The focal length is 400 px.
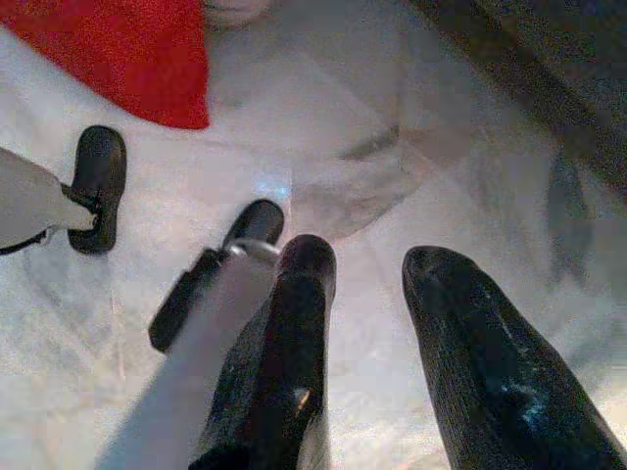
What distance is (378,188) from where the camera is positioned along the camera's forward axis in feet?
2.05

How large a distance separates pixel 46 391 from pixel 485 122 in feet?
2.77

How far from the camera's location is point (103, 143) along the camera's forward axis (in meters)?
0.58

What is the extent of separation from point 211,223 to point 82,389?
1.179ft

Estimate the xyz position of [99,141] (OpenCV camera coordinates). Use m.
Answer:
(-0.310, -0.128, 0.576)

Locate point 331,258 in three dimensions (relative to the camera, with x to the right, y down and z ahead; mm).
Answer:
(5, 7, 99)

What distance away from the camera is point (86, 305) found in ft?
2.10

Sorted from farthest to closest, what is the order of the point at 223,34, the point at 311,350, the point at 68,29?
the point at 223,34, the point at 68,29, the point at 311,350

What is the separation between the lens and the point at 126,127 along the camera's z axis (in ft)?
1.94

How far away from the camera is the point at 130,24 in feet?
1.35

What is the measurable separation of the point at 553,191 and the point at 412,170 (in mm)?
235

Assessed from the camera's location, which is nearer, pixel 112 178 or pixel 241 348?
pixel 241 348

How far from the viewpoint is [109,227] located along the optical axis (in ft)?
1.97

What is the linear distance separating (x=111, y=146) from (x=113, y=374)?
14.65 inches

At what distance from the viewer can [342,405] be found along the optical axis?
0.67 meters

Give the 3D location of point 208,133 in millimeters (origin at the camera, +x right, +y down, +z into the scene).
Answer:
(-157, -144, 597)

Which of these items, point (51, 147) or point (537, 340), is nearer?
point (537, 340)

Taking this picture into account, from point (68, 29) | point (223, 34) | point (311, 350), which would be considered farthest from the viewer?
point (223, 34)

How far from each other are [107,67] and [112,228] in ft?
0.78

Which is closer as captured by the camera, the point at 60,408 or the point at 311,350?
the point at 311,350

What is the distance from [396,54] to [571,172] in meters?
0.34

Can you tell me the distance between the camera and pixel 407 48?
23.72 inches

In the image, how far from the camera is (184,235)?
0.62 metres
